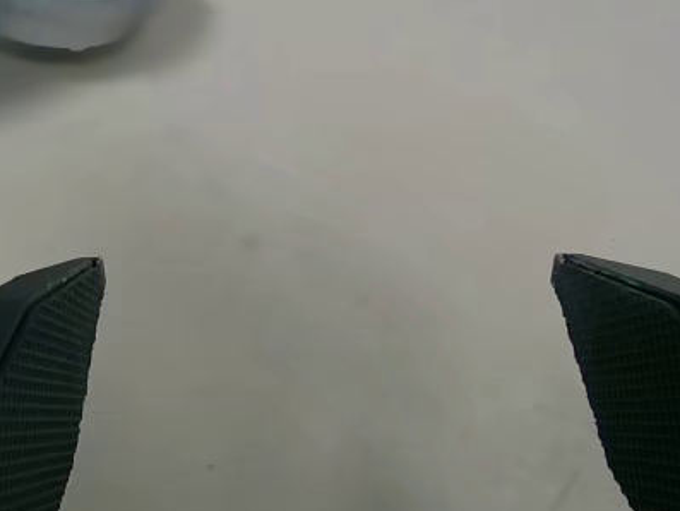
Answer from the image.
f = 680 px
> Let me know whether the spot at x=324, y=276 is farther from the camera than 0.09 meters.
Yep
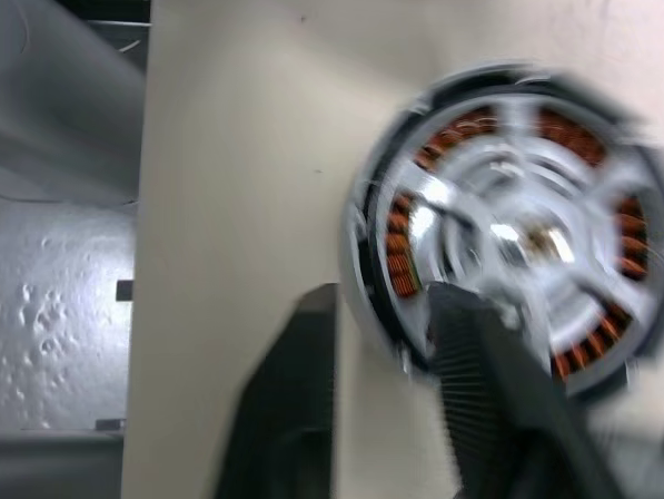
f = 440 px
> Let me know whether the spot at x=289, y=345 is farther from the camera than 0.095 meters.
Nope
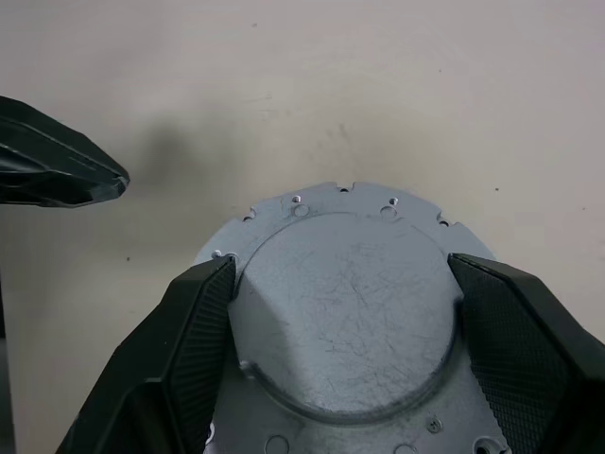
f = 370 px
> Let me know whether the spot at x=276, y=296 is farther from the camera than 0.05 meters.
Yep
